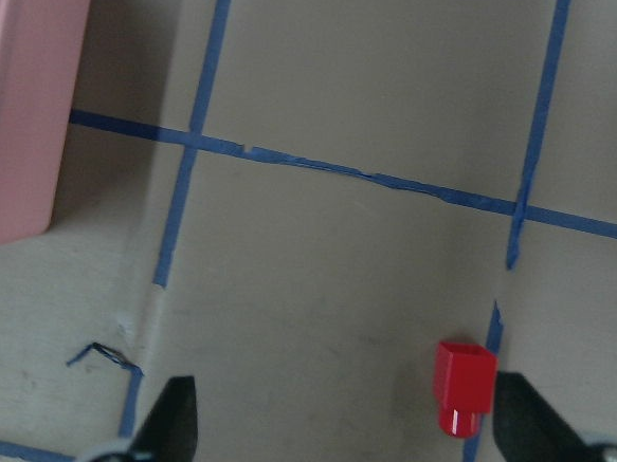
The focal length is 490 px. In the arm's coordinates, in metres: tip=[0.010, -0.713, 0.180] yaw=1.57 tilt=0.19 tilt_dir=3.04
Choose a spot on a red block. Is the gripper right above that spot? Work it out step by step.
Red block: pixel (465, 376)
Where the gripper would land: (319, 311)
Offset right in the picture ≈ 0.091 m
Offset up in the picture ≈ -0.039 m
Picture right, in the arm's axes = (cos(yaw), sin(yaw)) = (cos(1.57), sin(1.57)) = (0.001, 1.000)
Picture up, in the arm's axes = (-sin(yaw), cos(yaw)) = (-1.000, 0.001)
Move = offset right · picture right + offset up · picture up = 0.091 · (0.001, 1.000) + (-0.039) · (-1.000, 0.001) = (0.039, 0.091) m
New position = tip + move = (0.010, -0.713) + (0.039, 0.091) = (0.049, -0.622) m
Distance to move = √(0.039² + 0.091²) = 0.099 m
Lined up (within 0.02 m)? 0.099 ≥ 0.02, so no
